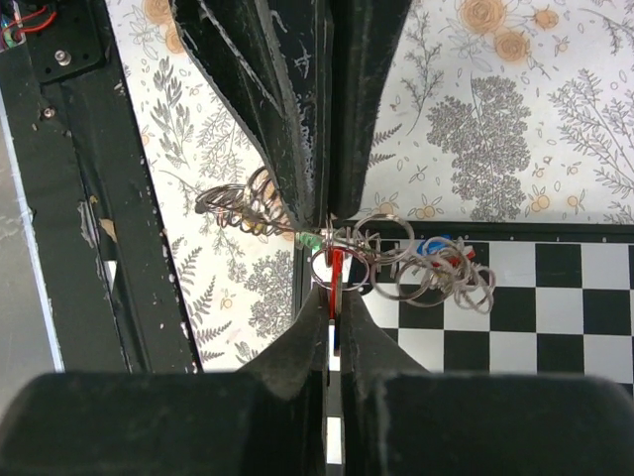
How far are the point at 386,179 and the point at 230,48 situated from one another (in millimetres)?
260

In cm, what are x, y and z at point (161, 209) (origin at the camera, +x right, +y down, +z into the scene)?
(-14.2, -2.6, 40.1)

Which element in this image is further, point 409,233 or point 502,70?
point 502,70

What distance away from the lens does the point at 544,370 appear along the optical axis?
32.0 cm

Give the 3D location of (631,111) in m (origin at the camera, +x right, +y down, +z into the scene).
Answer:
(0.268, -0.108, 0.350)

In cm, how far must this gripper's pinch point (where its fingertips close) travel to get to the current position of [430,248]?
21.2

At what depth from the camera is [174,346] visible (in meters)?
0.385

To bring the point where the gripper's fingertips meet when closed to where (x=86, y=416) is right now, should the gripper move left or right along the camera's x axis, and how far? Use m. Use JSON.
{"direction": "left", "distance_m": 0.024}

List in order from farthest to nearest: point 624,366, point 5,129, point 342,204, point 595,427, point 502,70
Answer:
point 5,129, point 502,70, point 624,366, point 342,204, point 595,427

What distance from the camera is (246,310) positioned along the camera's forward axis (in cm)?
38.0

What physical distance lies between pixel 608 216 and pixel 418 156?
16.6 centimetres

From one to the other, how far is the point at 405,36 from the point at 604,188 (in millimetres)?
218

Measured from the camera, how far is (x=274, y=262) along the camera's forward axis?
1.249 feet

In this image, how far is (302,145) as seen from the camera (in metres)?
0.116

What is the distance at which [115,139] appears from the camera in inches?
16.33

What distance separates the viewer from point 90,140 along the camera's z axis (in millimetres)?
418

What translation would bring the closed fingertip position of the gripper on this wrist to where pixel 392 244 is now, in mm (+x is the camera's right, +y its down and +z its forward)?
(56, -15, 204)

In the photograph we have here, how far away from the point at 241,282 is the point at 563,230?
27.1 cm

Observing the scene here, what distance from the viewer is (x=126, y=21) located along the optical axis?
428mm

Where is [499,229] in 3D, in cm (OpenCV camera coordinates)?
(14.7, -0.7, 33.7)

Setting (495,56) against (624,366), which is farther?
(495,56)

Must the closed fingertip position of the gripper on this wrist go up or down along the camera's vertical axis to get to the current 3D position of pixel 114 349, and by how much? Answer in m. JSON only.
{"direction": "down", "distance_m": 0.080}

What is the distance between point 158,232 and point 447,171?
0.869ft

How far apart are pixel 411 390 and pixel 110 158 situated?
1.443ft

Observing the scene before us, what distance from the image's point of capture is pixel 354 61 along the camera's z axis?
0.112 metres

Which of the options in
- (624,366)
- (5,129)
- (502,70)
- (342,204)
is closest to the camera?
(342,204)

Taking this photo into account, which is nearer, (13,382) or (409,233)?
(409,233)
